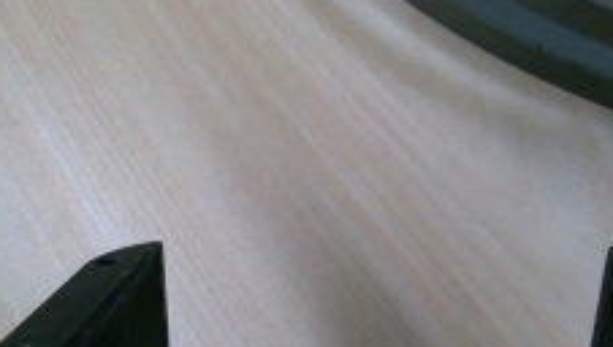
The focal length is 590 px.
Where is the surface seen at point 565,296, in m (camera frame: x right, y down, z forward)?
(0.064, 0.030, 0.141)

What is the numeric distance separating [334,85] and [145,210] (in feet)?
0.200

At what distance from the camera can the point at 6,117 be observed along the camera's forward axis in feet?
0.560

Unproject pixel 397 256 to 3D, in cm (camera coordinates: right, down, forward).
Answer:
(2.3, 2.1, 14.9)

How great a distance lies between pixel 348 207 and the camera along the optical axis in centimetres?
15.3

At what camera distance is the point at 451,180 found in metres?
0.150

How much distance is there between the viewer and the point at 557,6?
0.124 m

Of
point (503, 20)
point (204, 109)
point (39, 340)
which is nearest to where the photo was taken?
point (39, 340)

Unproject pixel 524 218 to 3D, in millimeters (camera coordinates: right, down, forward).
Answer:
(55, 11, 146)

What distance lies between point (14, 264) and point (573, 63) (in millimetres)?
154

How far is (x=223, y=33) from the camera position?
167 mm

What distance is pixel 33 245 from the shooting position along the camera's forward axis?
0.162 meters

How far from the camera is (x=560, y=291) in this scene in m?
0.141

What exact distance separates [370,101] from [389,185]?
0.075 ft

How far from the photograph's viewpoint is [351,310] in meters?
0.147

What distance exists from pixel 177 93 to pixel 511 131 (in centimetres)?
8.9

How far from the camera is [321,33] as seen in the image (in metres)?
0.163

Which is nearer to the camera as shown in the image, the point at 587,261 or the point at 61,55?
the point at 587,261

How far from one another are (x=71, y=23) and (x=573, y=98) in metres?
0.138

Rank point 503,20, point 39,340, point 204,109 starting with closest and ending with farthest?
point 39,340 < point 503,20 < point 204,109

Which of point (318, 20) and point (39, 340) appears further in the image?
point (318, 20)

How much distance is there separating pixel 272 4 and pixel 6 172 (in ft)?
0.287

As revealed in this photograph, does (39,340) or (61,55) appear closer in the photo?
(39,340)
